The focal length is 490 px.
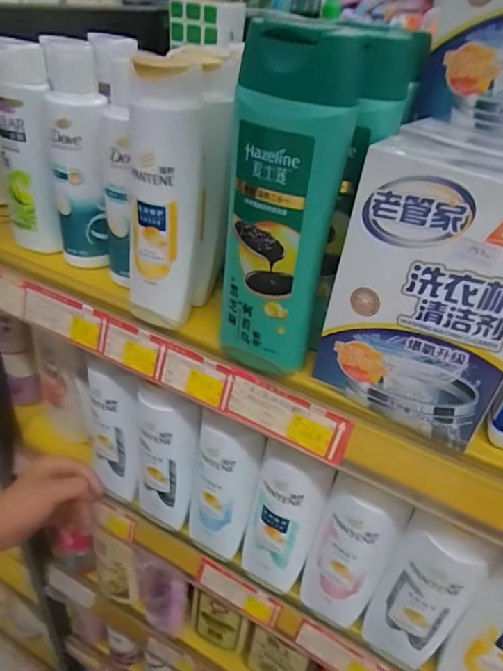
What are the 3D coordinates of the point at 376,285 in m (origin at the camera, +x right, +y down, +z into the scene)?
(0.075, -0.030, 0.292)

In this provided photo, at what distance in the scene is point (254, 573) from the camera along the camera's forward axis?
50.0 centimetres

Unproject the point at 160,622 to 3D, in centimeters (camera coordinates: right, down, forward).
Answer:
(-13.1, 41.4, 70.3)

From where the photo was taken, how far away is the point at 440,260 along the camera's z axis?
0.865ft

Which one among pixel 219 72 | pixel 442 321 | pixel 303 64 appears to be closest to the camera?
pixel 303 64

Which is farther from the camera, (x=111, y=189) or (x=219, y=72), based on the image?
(x=111, y=189)

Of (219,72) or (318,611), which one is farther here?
(318,611)

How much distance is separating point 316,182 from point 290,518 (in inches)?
11.66

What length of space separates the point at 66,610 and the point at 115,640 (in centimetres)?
19.5

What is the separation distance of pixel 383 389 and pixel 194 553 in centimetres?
33.4

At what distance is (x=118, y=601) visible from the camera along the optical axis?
734 mm

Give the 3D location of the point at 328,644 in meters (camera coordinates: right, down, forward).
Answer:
(0.076, 0.305, 0.482)

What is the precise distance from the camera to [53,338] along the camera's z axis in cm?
53.5

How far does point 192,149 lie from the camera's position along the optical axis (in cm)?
33.4

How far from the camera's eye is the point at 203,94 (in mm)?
315

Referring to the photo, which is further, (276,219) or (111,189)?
(111,189)

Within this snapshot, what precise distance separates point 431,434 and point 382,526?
4.20 inches

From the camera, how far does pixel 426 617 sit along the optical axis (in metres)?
0.400

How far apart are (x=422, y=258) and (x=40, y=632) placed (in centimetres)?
139.8

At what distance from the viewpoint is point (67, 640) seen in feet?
3.115

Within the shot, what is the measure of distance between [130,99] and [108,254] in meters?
0.172

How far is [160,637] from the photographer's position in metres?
0.705

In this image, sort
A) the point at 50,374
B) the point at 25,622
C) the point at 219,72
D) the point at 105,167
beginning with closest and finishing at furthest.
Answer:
the point at 219,72 < the point at 105,167 < the point at 50,374 < the point at 25,622
